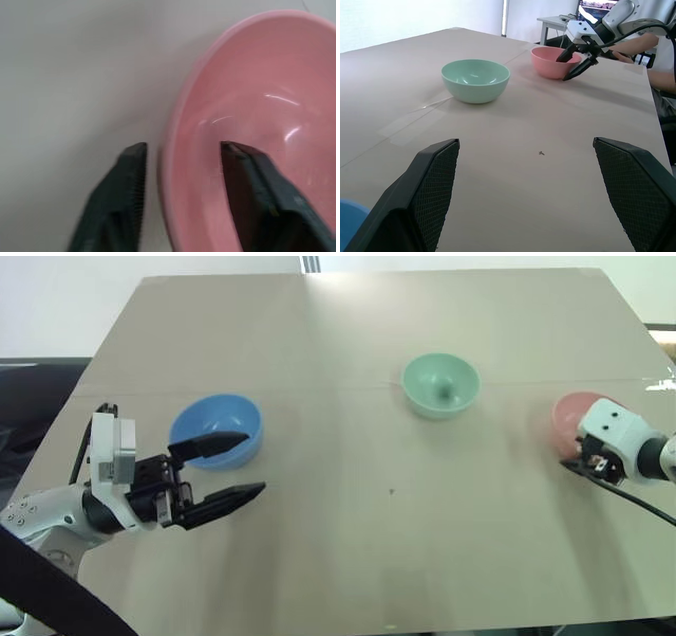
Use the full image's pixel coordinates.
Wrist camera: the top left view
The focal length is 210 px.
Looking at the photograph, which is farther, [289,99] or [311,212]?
[289,99]

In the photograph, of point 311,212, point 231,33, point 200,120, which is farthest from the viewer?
point 200,120

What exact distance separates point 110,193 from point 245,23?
0.078m

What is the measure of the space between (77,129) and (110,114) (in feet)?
0.061

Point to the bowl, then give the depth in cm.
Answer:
(273,105), 12.8 cm

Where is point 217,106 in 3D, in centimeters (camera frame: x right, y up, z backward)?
(2.8, 1.1, -11.1)

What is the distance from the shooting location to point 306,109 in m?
0.131

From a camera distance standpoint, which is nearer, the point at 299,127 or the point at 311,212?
the point at 311,212

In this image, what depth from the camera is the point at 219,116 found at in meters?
0.112

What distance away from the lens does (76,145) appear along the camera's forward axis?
0.107 meters

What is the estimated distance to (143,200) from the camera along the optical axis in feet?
0.265

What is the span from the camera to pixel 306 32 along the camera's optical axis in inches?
3.74

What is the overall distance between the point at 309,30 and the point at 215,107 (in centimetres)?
5.5

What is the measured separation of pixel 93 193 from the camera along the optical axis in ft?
0.210

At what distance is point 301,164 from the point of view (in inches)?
5.25

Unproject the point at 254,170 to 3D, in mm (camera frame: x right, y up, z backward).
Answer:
(30, -15, -69)

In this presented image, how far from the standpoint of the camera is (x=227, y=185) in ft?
0.290

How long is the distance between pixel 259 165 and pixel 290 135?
3.22 inches
